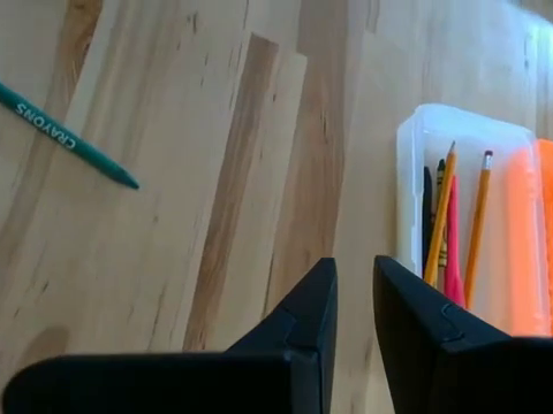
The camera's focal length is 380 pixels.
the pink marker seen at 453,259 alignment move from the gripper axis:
97mm to the right / 84mm down
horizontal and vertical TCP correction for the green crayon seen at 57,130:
146mm to the left / 25mm up
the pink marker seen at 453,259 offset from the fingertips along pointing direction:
162mm
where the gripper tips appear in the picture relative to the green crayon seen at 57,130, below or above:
below
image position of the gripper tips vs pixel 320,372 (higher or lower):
higher
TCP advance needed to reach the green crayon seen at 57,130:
100mm
